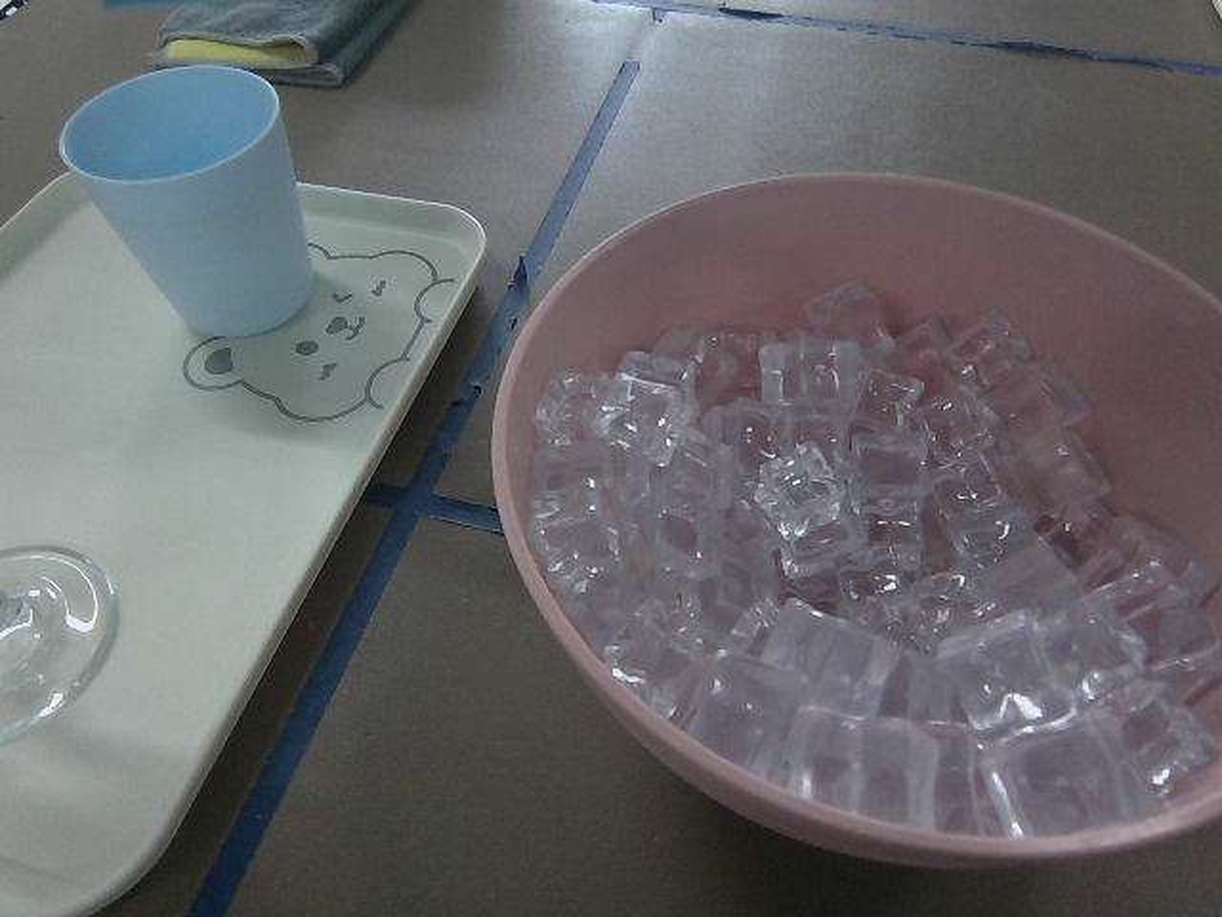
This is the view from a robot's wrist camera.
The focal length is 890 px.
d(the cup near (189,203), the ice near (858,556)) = 256 mm
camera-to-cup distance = 313 mm
